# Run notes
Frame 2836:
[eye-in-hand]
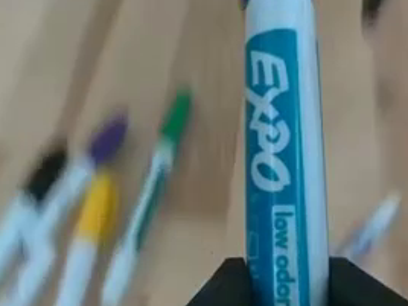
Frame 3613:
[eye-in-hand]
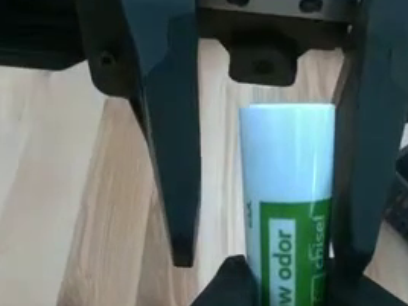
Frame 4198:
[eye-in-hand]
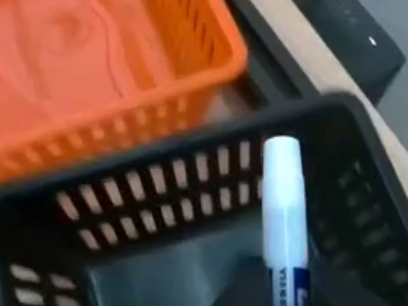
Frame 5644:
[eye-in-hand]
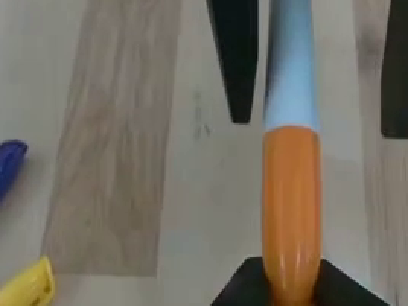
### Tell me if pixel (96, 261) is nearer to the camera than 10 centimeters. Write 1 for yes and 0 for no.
0

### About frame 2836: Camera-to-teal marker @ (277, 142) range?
10.7 centimeters

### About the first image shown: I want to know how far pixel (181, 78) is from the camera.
31.4 centimeters

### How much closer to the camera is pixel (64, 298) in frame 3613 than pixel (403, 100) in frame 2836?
4.5 centimeters

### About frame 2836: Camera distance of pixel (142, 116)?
29.2 centimeters

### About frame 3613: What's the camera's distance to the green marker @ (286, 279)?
9.0 centimeters

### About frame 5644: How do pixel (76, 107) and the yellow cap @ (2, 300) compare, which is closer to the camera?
The yellow cap @ (2, 300)

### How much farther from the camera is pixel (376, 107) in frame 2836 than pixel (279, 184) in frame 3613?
23.2 centimeters

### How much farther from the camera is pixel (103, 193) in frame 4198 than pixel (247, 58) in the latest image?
4.0 centimeters

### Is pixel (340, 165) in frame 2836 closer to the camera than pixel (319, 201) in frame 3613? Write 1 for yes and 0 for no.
0

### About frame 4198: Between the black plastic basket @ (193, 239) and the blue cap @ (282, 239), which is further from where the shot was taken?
The black plastic basket

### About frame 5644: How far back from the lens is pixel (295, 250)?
9.0 centimeters

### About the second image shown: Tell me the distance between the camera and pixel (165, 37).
10.8 centimeters

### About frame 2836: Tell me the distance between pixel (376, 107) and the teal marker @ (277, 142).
23.7 centimeters

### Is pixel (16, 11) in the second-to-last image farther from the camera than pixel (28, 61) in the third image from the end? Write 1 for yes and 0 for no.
1

